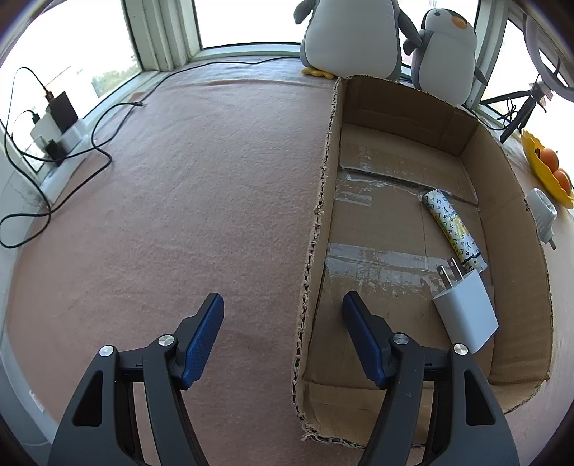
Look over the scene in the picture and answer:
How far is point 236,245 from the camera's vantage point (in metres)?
0.149

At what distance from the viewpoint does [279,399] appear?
0.334ft

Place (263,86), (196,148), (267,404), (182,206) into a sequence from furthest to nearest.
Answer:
(263,86) > (196,148) > (182,206) > (267,404)

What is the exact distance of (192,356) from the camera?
69 mm

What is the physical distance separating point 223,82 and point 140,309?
1.137 feet

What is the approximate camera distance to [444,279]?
0.126 meters

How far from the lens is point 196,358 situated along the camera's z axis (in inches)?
2.85

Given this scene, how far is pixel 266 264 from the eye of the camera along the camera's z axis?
142 mm

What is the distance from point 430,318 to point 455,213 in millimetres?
91

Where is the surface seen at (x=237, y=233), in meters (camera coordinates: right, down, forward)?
(-0.032, -0.003, 0.153)

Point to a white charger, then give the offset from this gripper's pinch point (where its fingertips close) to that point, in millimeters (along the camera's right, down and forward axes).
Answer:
(466,312), offset (109, 9, -39)

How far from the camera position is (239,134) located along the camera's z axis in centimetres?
20.9

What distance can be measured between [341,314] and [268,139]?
170 millimetres

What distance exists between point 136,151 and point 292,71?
11.23 inches

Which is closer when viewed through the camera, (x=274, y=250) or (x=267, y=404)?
(x=267, y=404)

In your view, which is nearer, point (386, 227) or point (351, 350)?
point (351, 350)

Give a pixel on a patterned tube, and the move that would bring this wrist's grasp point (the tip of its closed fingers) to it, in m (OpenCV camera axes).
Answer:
(452, 226), offset (0.134, -0.044, 0.006)

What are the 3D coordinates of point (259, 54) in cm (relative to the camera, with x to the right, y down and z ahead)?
(-5.2, -40.9, 36.2)

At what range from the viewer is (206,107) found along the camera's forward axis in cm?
24.7
